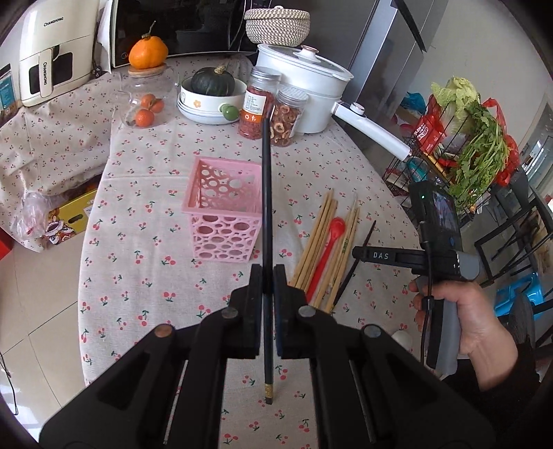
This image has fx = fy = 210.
> How far back from the lens is the white pot at (304, 86)? Use meters. A rough figure will do.
0.36m
> If you stretched a string from the squash at (211, 93) straight to the pink holder at (225, 211), how long would it be? Use meters. A rough figure will do.
0.33m
> Camera-wise, the pink holder at (225, 211) or the surface at (132, 78), which is closer?
the pink holder at (225, 211)
> How far does the camera sit from the squash at (211, 93)? Use meters. A rough figure will do.
0.37m
